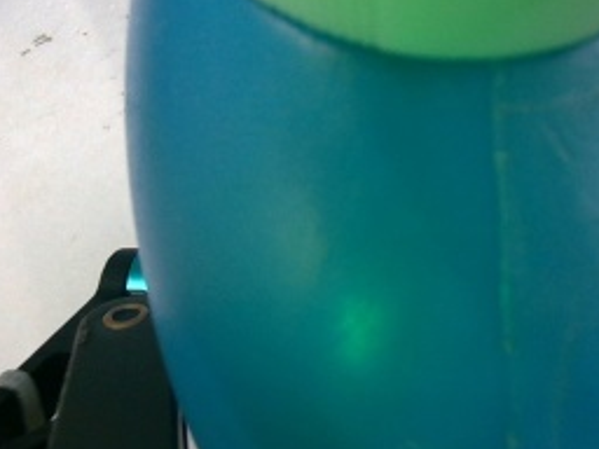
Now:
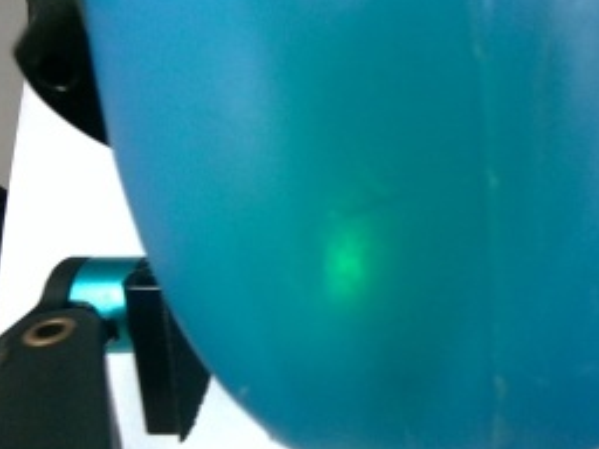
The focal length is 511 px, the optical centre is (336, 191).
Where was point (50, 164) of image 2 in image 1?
out of view
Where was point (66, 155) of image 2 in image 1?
out of view
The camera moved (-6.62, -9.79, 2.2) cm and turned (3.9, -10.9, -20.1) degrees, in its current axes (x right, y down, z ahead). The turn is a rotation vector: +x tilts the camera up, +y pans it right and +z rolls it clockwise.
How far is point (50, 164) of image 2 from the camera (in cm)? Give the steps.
Same point in image 1: out of view, so can't triangulate
Depth by eye: about 27.5 cm
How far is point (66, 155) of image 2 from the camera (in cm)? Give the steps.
Same point in image 1: out of view, so can't triangulate
Depth by eye: about 27.7 cm
